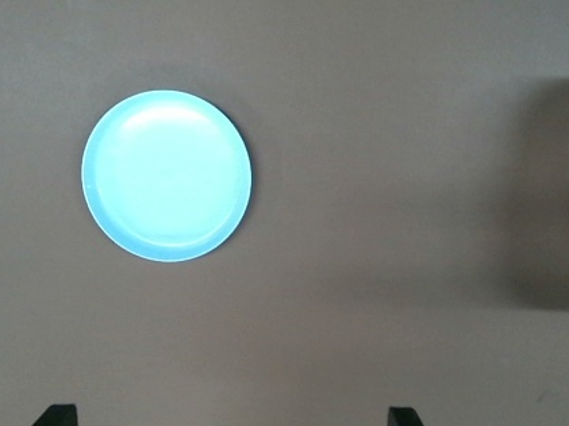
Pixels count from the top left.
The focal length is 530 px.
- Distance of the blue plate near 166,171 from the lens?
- 0.579 m
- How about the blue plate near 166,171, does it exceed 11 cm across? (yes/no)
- yes
